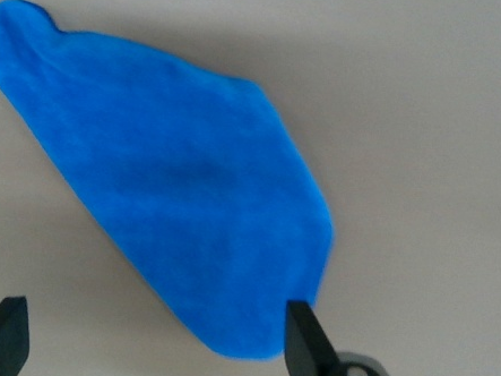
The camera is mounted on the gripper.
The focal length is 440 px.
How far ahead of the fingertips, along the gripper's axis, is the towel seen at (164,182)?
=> about 19.8cm
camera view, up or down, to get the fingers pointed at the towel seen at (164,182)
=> up
